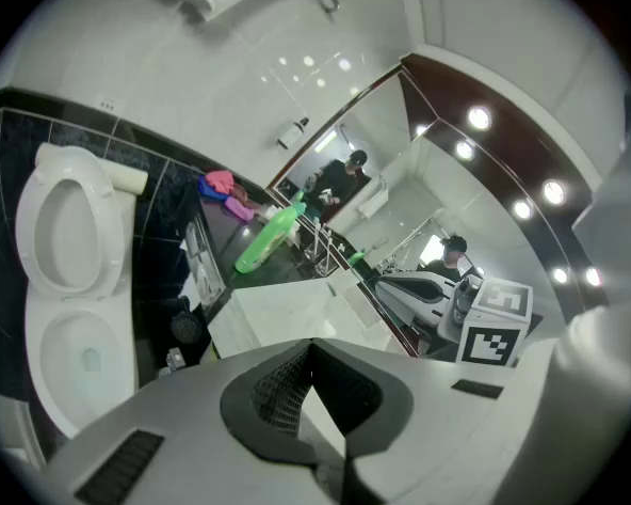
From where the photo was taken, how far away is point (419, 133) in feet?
2.535

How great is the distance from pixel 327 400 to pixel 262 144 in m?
0.802

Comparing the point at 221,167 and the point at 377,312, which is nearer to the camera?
the point at 221,167

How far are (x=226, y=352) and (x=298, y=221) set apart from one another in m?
0.702

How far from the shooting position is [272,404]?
6.1 centimetres

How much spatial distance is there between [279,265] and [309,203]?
0.460m

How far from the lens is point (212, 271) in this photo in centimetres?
40.3

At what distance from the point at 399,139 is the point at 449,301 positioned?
3.340ft

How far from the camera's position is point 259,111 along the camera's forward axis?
479mm

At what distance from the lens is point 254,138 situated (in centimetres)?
55.7

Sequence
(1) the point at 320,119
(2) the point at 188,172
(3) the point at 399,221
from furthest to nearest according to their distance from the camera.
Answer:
(3) the point at 399,221 → (1) the point at 320,119 → (2) the point at 188,172

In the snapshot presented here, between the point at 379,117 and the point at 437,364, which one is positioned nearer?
the point at 437,364

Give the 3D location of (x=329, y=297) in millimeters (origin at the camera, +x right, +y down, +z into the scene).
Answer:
(66, 203, 711)

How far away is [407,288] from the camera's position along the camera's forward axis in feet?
0.715

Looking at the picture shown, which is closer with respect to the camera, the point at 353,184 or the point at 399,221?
the point at 353,184

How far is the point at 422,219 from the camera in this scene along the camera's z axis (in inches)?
65.44

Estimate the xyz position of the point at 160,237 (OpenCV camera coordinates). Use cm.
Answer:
(-75.3, -7.7, 58.9)

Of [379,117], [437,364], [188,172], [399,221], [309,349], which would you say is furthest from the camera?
[399,221]

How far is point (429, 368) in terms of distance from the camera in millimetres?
59

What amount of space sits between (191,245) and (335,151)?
2.648ft

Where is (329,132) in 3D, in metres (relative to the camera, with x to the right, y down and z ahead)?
(0.080, -0.618, 0.723)

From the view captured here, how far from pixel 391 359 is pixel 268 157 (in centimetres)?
82.2

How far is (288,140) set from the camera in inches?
23.40
